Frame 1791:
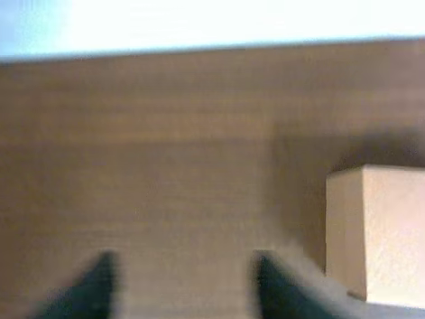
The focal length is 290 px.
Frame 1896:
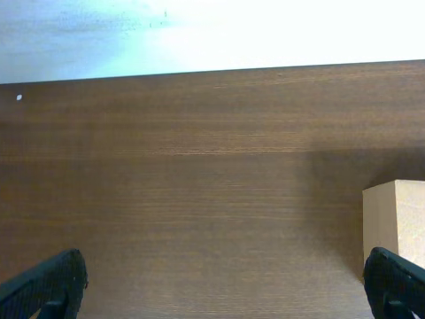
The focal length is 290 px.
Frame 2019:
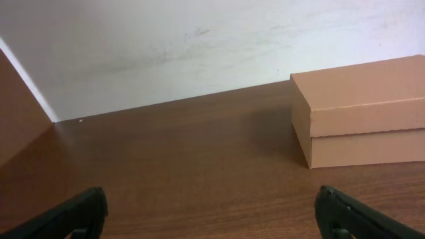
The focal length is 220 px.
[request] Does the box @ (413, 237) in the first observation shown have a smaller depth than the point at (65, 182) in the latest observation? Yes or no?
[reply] Yes.
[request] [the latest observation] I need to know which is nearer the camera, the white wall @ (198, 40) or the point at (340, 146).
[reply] The point at (340, 146).
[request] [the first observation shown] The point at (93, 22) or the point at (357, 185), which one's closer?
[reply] The point at (357, 185).
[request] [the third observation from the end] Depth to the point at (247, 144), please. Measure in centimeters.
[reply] 43.6 centimeters.
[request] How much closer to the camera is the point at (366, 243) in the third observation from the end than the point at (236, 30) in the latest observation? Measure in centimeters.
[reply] 23.2 centimeters.
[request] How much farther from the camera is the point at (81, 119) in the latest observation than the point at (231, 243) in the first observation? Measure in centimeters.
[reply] 25.6 centimeters.
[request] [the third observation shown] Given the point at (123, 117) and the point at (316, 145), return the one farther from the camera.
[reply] The point at (123, 117).
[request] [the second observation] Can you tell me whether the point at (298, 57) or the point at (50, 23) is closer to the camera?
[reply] The point at (50, 23).
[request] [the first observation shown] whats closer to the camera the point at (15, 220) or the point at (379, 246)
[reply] The point at (379, 246).
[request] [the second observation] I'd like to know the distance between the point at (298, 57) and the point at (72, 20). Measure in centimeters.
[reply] 33.0 centimeters.
